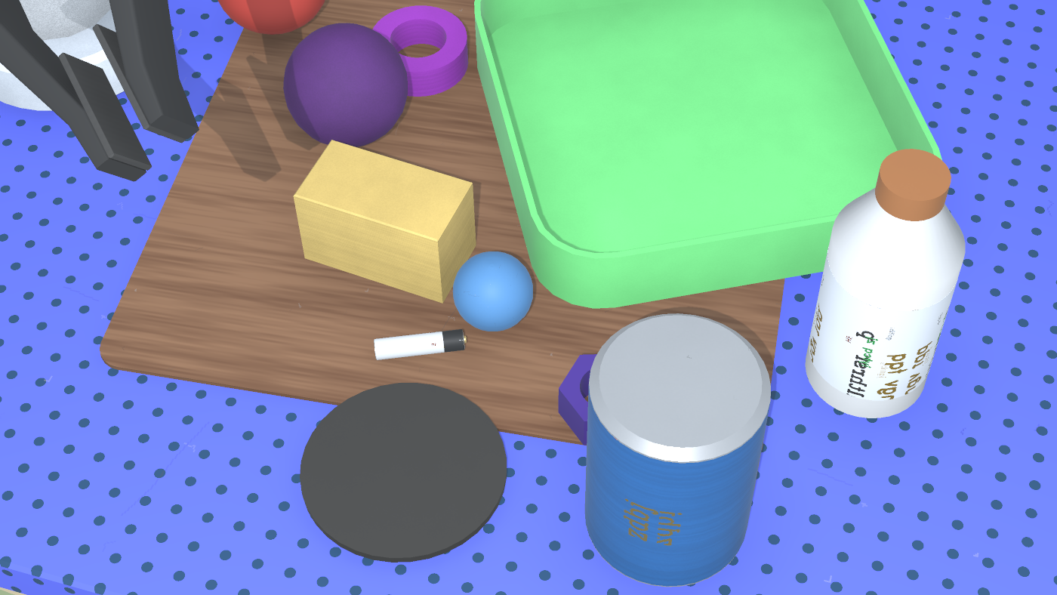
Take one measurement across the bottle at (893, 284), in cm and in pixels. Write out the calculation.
Physical size ~ 5.7 cm
Edges: (825, 265), (950, 300)
Apparent size = sqrt((950 - 825)**2 + (300 - 265)**2) = 130 px
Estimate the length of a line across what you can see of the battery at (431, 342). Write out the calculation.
Physical size ~ 4.5 cm
Edges: (374, 349), (466, 339)
Apparent size = sqrt((466 - 374)**2 + (349 - 339)**2) = 93 px
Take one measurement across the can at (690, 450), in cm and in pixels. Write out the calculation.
Physical size ~ 7.2 cm
Edges: (586, 447), (761, 453)
Apparent size = sqrt((761 - 586)**2 + (453 - 447)**2) = 175 px
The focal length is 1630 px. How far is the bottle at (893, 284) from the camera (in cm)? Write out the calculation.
Distance = focal length * physical size / apparent size = 1630 * 5.7 / 130 = 71.5 cm
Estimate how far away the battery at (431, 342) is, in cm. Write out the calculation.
Distance = focal length * physical size / apparent size = 1630 * 4.5 / 93 = 78.9 cm
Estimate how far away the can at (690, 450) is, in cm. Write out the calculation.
Distance = focal length * physical size / apparent size = 1630 * 7.2 / 175 = 67.1 cm
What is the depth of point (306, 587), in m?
0.728
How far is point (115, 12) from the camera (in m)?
0.473
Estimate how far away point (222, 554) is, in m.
0.739
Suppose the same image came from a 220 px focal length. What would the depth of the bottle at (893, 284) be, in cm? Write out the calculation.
Distance = focal length * physical size / apparent size = 220 * 5.7 / 130 = 9.6 cm
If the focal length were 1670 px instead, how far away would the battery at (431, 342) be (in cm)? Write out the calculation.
Distance = focal length * physical size / apparent size = 1670 * 4.5 / 93 = 80.8 cm
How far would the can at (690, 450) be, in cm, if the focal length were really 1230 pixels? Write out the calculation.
Distance = focal length * physical size / apparent size = 1230 * 7.2 / 175 = 50.6 cm
